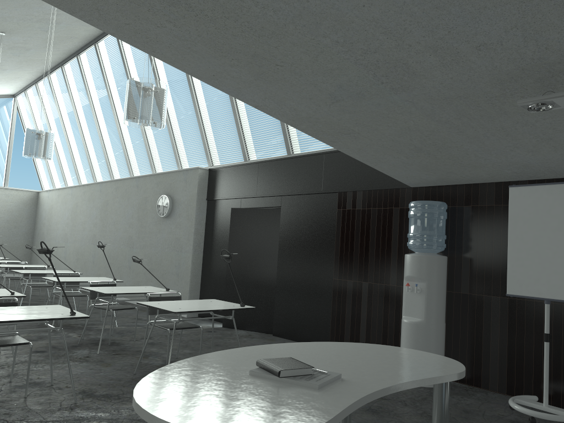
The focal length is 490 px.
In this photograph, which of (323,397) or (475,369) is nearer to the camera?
(323,397)

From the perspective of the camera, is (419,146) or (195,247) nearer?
(419,146)

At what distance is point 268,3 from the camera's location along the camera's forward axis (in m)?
2.53

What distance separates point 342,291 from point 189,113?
170 inches

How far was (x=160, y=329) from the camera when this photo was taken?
6.93 metres

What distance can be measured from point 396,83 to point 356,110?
560 millimetres

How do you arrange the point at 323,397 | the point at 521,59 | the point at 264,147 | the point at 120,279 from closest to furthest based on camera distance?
the point at 323,397, the point at 521,59, the point at 264,147, the point at 120,279

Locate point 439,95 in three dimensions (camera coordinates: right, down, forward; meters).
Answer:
(1.03, -0.76, 3.18)

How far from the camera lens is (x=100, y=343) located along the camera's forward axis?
17.3 ft

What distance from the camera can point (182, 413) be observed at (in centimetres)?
145

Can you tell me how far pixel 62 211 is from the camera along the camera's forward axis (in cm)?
1293

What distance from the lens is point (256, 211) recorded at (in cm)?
726

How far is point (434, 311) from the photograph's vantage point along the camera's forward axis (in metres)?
4.68

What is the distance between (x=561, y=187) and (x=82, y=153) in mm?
11026

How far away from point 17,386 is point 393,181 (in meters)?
4.21

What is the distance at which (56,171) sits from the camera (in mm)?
13807

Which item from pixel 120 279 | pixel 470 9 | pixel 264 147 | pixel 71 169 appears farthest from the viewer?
pixel 71 169

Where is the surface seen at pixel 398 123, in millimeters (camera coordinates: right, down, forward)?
(892, -677, 3740)

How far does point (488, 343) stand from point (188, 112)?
19.8 ft

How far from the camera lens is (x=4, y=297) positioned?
179 inches

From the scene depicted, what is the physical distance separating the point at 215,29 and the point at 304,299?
4316 millimetres

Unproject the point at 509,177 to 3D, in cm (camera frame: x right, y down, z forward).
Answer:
(212, -32, 456)

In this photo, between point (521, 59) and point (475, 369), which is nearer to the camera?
point (521, 59)
